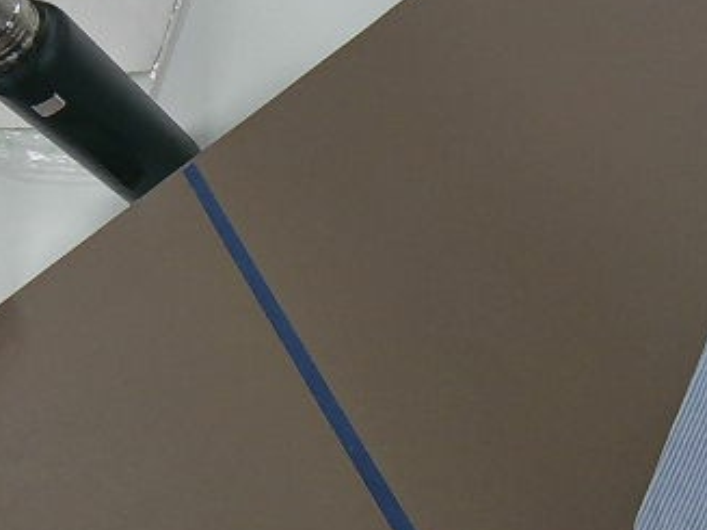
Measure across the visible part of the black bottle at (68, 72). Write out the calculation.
Actual size: about 6.8 cm
Opposite edges: (23, 118), (96, 45)
Size in pixels = sqrt((96 - 23)^2 + (118 - 45)^2) = 103 px
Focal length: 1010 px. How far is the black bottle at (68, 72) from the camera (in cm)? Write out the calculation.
Distance from the camera = focal length * actual size / size in pixels = 1010 * 6.8 / 103 = 66.7 cm
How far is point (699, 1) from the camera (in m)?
0.584
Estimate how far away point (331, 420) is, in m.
0.558
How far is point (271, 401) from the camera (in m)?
0.576
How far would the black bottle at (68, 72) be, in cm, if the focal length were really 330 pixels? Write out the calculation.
Distance from the camera = focal length * actual size / size in pixels = 330 * 6.8 / 103 = 21.8 cm
